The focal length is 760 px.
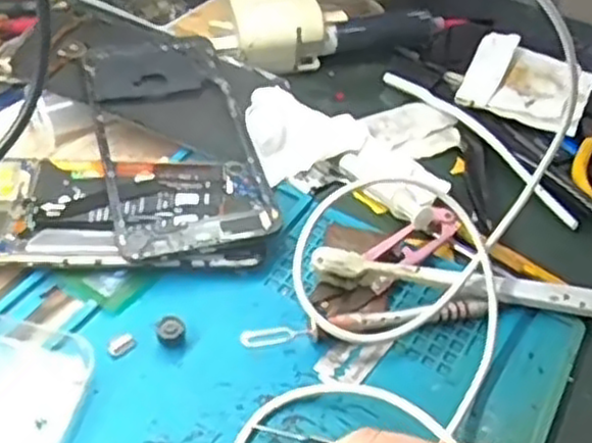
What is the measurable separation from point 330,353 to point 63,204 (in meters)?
0.161

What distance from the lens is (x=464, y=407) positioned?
0.350 metres

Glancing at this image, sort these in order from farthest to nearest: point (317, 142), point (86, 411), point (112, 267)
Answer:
point (317, 142) > point (112, 267) > point (86, 411)

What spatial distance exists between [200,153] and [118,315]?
0.395 feet

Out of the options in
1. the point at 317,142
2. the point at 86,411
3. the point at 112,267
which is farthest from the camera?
the point at 317,142

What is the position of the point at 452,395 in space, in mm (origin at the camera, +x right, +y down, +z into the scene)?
(71, 78, 354)

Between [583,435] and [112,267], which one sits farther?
[112,267]

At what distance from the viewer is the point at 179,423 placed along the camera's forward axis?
1.103ft

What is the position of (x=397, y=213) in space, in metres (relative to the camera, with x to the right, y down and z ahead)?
(0.056, -0.005, 0.426)

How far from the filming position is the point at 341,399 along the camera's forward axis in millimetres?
347

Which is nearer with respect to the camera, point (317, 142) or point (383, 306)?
point (383, 306)

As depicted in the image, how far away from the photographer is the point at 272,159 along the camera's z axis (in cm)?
45.1

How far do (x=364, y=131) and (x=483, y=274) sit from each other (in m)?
0.134

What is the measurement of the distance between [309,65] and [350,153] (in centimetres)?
10.7

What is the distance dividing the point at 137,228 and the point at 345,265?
11.0 centimetres

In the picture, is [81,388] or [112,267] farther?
[112,267]

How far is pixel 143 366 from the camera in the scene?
1.163 feet

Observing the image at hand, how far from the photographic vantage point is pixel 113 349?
35.9cm

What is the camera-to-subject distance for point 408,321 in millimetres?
373

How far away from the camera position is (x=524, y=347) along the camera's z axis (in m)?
0.374

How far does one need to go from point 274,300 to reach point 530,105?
0.773ft

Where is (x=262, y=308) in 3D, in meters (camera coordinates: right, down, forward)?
(-0.017, 0.043, 0.386)

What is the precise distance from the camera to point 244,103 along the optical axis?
18.38 inches
